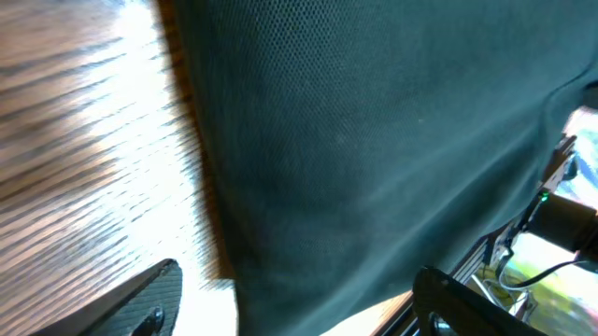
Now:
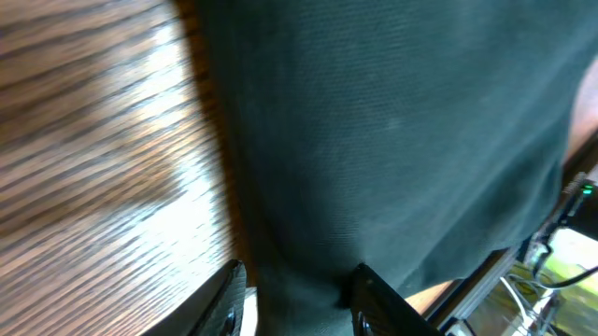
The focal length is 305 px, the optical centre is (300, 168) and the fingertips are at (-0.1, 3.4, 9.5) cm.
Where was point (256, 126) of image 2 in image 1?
[231, 140]
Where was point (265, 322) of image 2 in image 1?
[244, 313]
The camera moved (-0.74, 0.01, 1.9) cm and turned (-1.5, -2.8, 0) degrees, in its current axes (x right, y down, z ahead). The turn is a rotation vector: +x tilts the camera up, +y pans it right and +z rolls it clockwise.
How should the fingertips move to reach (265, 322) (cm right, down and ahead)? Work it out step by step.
In image 1: (244, 313)
Lens distortion: small
Without the rotation = (244, 313) rotated by (1.5, 2.8, 0) degrees = (260, 302)
Parallax in y = 302 - 322 = -20 px
Pixels from centre = 302 - 168 = 134 px
Depth = (focal length × move down - pixels from centre × move ahead) / parallax = (305 × 0.01 - 134 × 1.9) / (-20) = (3.05 - 254.6) / (-20) = -251.55 / (-20) = 12.6 cm
Right of the camera = (x - centre x) × depth / focal length = (265 - 300) × 12.6 / 305 = -1.4 cm
Down from the camera = (y - centre y) × depth / focal length = (322 - 168) × 12.6 / 305 = 6.4 cm
From the fingertips = (right, down, depth) - fingertips = (-1.4, 6.4, 12.6) - (-0.1, 3.4, 9.5) = (-1.3, 3.0, 3.1) cm
If I closed now, would that point be between the fingertips? no
